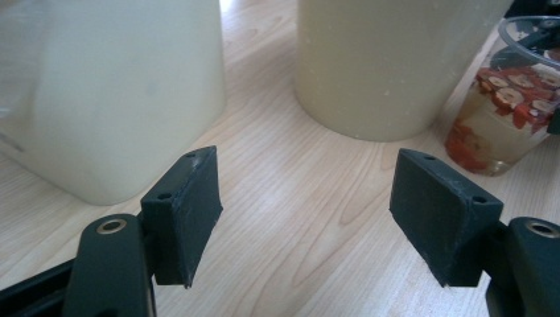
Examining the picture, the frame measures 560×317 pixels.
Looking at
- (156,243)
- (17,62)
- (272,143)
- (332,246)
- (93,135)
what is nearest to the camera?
(156,243)

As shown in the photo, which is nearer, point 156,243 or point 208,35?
point 156,243

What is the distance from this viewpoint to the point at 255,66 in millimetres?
294

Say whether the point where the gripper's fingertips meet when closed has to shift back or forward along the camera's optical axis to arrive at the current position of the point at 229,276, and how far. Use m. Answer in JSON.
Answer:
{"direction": "forward", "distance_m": 0.046}

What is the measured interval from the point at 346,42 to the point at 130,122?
139 mm

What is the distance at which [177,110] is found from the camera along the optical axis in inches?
7.58

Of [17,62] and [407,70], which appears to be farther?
[407,70]

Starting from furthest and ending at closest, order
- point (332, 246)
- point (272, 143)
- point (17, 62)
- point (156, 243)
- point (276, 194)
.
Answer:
point (272, 143) > point (276, 194) > point (332, 246) > point (17, 62) > point (156, 243)

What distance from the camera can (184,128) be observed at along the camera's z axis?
206mm

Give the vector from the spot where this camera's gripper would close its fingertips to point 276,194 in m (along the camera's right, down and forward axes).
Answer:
(-0.012, 0.017, 0.082)

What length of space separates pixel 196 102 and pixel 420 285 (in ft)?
0.607

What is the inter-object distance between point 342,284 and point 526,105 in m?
0.151

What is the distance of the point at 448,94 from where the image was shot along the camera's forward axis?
0.215m

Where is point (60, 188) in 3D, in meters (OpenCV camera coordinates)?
(-0.148, 0.020, 0.191)

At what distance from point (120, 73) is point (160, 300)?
0.120m

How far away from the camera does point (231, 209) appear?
0.187 meters

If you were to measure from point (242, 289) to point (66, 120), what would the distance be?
0.122 metres

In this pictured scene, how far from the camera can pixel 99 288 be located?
49 millimetres

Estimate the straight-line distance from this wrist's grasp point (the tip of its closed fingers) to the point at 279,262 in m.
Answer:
0.074

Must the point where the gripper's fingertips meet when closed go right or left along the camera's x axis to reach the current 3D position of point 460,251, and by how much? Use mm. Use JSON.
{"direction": "right", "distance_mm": 33}

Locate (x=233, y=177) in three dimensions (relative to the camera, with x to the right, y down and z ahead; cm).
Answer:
(-3.3, 1.3, 20.3)

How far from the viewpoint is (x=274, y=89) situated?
0.271 meters

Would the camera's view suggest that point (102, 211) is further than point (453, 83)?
No

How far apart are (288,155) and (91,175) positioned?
0.418 feet

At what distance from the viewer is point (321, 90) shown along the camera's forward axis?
8.64 inches

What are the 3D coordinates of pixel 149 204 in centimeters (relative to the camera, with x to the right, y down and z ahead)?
(-3.0, 1.0, 6.5)

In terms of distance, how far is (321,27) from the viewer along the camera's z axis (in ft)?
0.611
